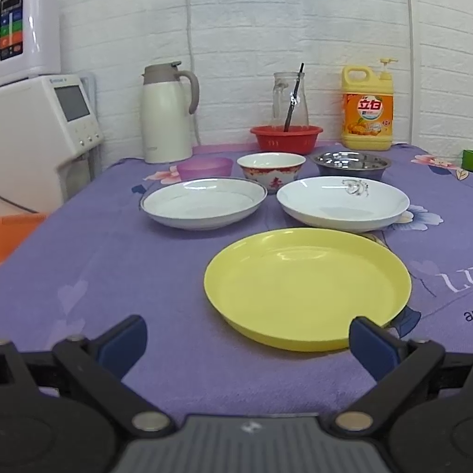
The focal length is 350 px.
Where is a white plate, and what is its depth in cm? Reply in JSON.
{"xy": [200, 205], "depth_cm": 49.8}
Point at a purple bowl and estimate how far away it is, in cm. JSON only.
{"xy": [216, 166], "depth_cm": 60.5}
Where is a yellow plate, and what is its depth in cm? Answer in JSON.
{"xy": [291, 288], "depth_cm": 30.7}
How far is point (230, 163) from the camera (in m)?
0.602
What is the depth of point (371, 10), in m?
0.830
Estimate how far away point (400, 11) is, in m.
0.831
